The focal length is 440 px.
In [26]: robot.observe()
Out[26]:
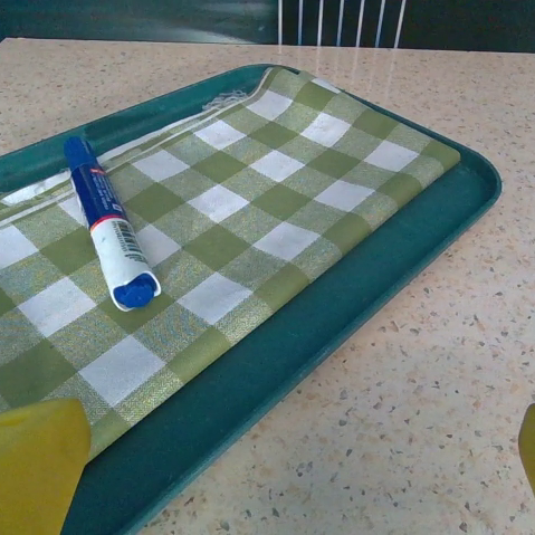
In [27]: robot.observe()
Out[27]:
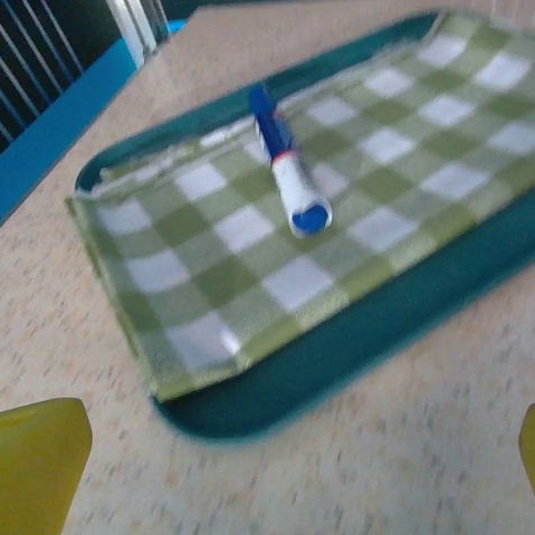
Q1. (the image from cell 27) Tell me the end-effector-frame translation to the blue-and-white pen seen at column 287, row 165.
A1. Left: 0.008 metres; up: 0.018 metres; forward: 0.154 metres

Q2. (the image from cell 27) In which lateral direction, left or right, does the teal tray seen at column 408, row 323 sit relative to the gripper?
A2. Right

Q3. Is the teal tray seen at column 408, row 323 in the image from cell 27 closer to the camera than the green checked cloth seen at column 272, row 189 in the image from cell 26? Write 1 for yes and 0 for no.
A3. 1

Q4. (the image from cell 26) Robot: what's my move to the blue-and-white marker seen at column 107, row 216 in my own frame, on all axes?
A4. Left: 0.093 metres; up: 0.001 metres; forward: 0.125 metres

